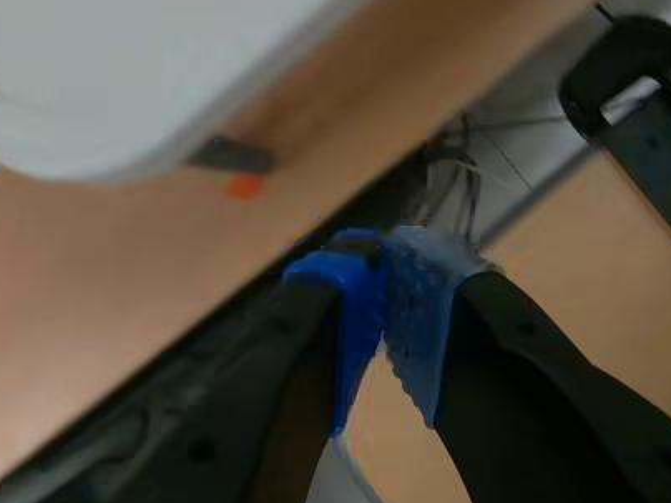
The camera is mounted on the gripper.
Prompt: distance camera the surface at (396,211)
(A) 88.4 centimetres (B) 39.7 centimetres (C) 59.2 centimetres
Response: (C) 59.2 centimetres

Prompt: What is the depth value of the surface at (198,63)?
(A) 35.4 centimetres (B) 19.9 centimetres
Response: (B) 19.9 centimetres

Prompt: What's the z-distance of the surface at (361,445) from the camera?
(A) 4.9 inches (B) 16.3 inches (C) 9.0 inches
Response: (B) 16.3 inches

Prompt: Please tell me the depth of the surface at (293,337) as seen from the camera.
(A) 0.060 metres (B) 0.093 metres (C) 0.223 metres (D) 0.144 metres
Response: (B) 0.093 metres

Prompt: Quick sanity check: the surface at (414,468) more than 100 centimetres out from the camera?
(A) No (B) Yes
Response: (A) No

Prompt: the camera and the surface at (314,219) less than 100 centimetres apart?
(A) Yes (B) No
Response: (A) Yes

